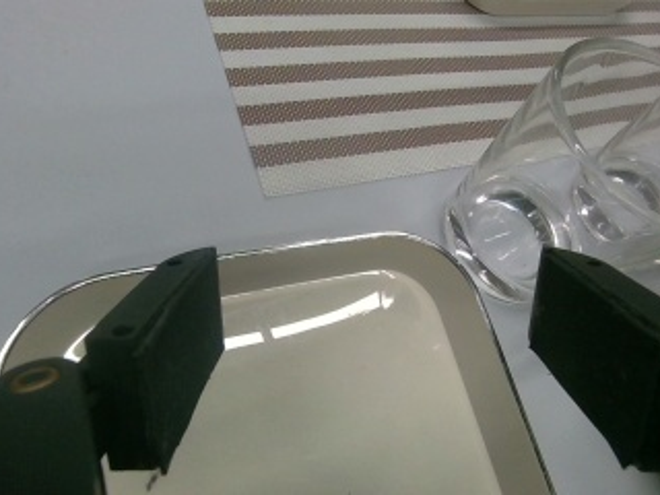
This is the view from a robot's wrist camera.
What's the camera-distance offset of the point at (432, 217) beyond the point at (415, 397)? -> 0.04 metres
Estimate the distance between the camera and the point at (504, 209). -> 0.21 metres
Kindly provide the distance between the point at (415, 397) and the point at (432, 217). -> 0.08 metres
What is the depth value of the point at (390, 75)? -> 0.24 metres
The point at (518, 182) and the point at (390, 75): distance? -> 0.09 metres
